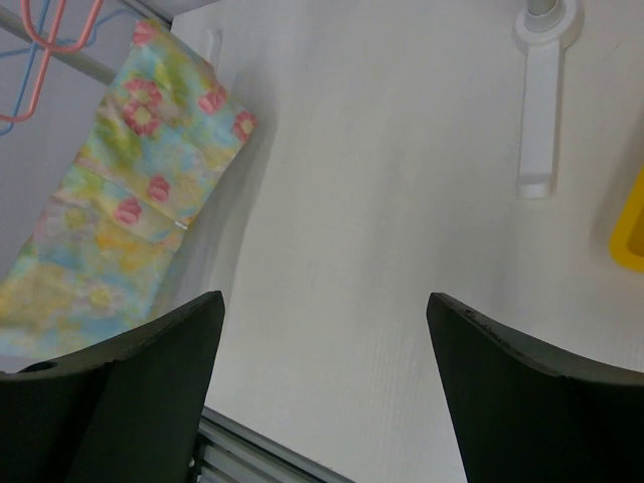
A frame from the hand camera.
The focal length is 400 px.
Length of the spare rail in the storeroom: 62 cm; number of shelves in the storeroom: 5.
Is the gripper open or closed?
It is open.

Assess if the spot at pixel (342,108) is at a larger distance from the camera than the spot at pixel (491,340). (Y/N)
Y

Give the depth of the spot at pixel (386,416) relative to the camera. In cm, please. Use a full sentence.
The estimated depth of the spot at pixel (386,416) from the camera is 44.8 cm.

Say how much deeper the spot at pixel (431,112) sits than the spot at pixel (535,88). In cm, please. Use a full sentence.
Relative to the spot at pixel (535,88), the spot at pixel (431,112) is further back by 7.3 cm.

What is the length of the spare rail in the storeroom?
62 cm

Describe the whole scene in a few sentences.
Two dark gripper fingers reach in from the bottom of the view, with a pale, mostly bare surface behind them. On the left is a pastel cloth with pink flowers, below a pink and a blue hanger near a metal rail. A white fitting is at the top right, and part of a yellow object shows at the right edge.

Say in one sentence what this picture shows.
A pair of dark gripper fingers is seen over a plain pale surface, with a floral cloth and some hangers off to the left.

